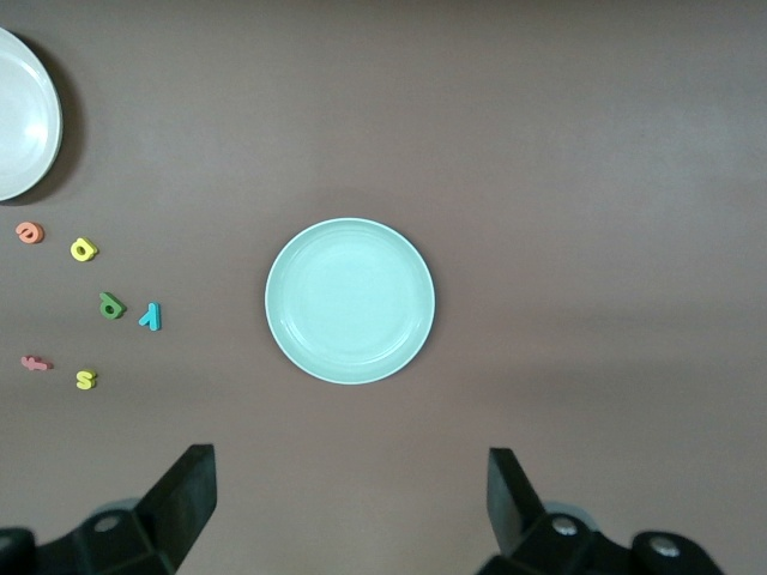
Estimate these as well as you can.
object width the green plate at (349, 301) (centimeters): 19.8
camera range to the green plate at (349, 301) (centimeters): 56.1
